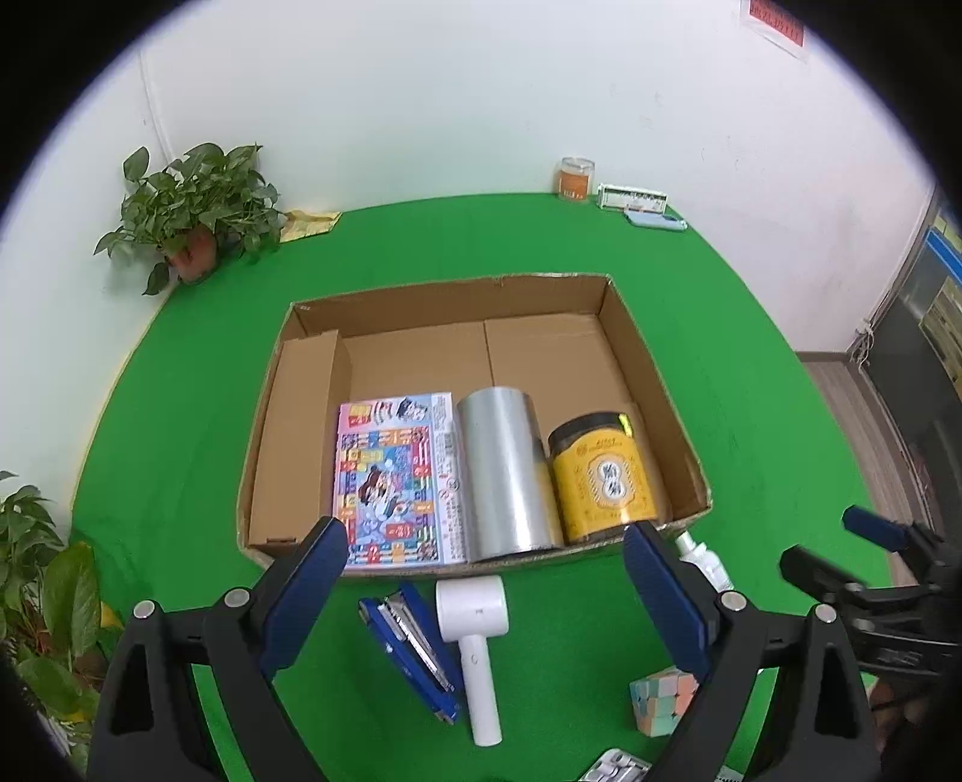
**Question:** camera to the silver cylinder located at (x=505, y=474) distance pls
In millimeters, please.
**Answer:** 307 mm

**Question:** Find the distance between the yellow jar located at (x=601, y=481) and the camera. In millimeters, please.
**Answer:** 297 mm

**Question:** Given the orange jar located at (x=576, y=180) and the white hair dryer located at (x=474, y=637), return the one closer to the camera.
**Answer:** The white hair dryer

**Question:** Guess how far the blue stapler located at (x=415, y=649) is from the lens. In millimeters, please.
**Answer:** 261 mm

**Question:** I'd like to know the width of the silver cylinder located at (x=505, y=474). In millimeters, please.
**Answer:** 77 mm

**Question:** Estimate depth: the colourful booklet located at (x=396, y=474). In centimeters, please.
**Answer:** 35.8 cm

